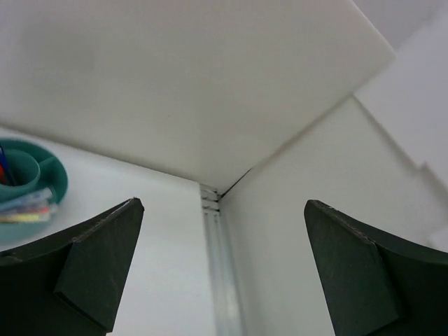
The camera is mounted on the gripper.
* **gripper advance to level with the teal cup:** 18.3 centimeters
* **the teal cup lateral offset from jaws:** 29.6 centimeters to the left
